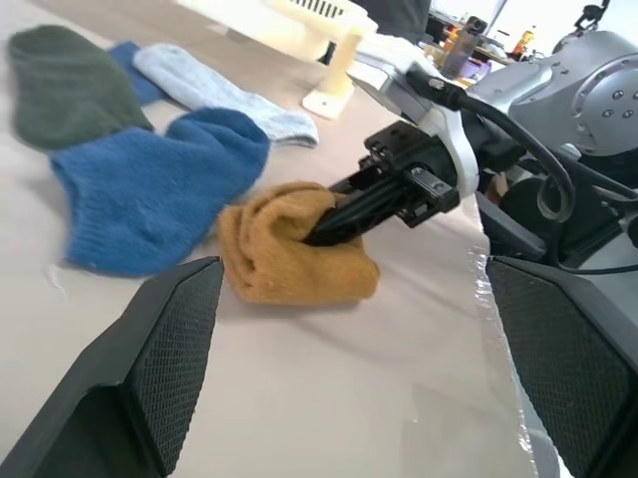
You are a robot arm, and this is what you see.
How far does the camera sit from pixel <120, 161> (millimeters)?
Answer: 225 mm.
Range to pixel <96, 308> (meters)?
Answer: 0.174 m.
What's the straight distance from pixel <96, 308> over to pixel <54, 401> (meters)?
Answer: 0.134 m.
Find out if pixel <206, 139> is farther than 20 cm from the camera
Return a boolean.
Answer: True
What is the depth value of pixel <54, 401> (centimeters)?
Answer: 5.5 cm.
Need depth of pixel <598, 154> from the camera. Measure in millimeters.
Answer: 251 mm.
